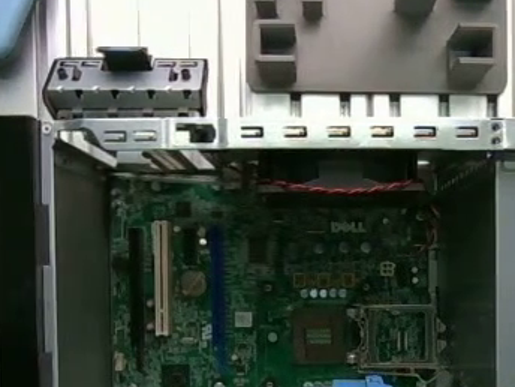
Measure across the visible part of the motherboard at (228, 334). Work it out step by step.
True size: about 24.8 cm
Opposite edges: (113, 334), (440, 334)
Size in the image = 440 - 113 = 327 px
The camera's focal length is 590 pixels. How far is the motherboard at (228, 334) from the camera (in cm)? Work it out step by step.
Depth = focal length * true size / size in the image = 590 * 24.8 / 327 = 44.7 cm
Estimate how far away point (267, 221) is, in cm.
45.5
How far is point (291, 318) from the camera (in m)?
0.456
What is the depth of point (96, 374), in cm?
42.6
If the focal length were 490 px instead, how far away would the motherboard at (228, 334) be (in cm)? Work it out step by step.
Depth = focal length * true size / size in the image = 490 * 24.8 / 327 = 37.2 cm
